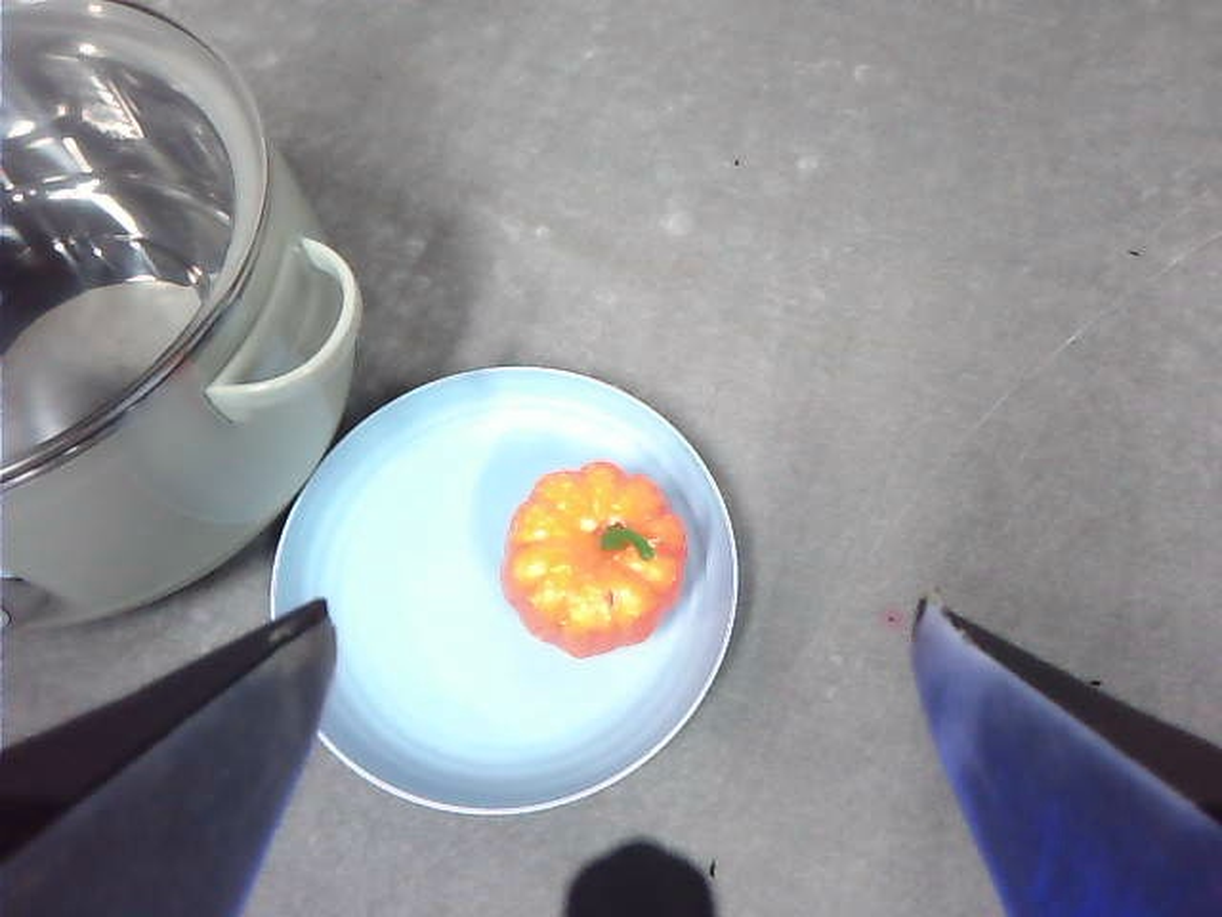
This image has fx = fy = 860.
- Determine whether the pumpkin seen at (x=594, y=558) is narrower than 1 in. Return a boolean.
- false
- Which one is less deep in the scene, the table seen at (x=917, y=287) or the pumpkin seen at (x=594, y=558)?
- the pumpkin
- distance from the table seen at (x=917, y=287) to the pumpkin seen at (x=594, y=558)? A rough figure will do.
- 25 cm
